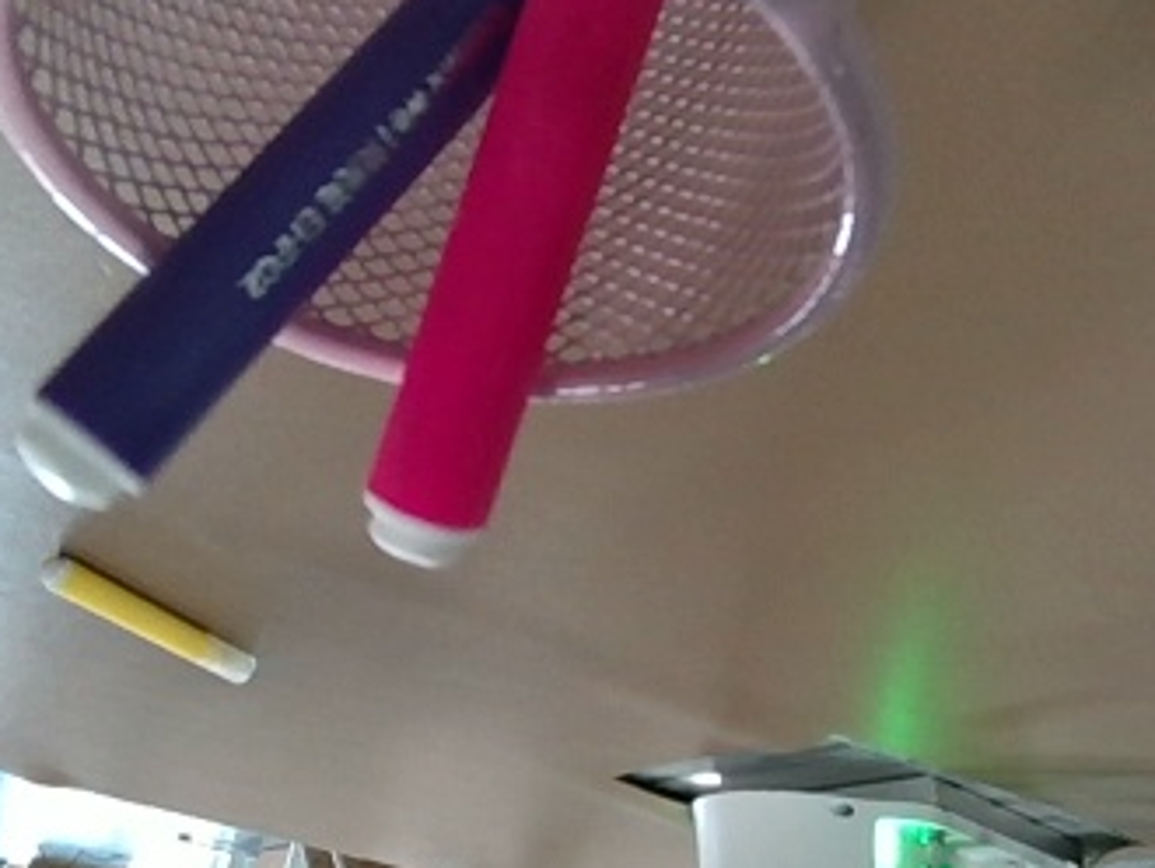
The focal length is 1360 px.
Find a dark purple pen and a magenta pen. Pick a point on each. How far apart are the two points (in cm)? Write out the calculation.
Dark purple pen: at (292, 201), depth ≈ 12.9 cm
Magenta pen: at (523, 176), depth ≈ 14.2 cm
Difference in the image plane ≈ 2.2 cm
Depth difference = 14.2 − 12.9 = 1.3 cm
Distance = √(difference in the image plane² + depth difference²) = √(2.2² + 1.3²) = 2.6 cm
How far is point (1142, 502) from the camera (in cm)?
37.5
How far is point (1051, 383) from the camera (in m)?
0.33
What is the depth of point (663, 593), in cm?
49.9
